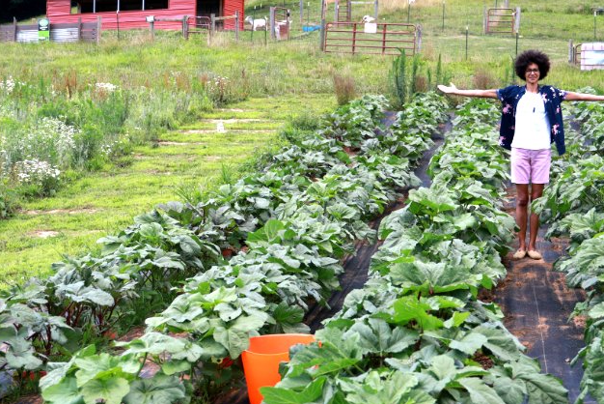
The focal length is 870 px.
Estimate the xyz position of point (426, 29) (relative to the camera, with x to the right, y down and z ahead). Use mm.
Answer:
(4370, -6025, 30249)

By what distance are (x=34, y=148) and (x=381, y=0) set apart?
27.3 meters

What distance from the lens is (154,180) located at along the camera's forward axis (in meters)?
9.61

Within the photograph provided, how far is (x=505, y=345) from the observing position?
355cm

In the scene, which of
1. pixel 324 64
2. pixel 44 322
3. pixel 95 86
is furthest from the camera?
pixel 324 64

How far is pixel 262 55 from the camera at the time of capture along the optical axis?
77.4ft

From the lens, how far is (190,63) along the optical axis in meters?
22.4

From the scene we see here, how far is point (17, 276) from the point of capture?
6.02 meters

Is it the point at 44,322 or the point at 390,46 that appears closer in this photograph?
the point at 44,322

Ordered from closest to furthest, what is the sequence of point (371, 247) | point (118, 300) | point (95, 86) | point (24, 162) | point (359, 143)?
point (118, 300), point (371, 247), point (24, 162), point (359, 143), point (95, 86)

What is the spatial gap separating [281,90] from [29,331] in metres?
14.6

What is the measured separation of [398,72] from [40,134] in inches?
295

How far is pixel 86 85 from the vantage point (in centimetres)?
1582

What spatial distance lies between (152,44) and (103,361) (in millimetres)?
24947

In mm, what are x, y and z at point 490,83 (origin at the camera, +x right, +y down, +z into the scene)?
(3503, -2196, 16068)

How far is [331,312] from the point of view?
18.0 feet

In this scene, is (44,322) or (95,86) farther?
(95,86)

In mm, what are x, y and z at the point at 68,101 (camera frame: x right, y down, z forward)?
(-3622, -1557, 13631)

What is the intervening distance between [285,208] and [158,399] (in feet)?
9.68

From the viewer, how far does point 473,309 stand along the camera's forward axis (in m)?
3.91

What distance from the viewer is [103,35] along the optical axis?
3067 cm

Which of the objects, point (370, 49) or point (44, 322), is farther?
point (370, 49)

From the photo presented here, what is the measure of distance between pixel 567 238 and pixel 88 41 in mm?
27043
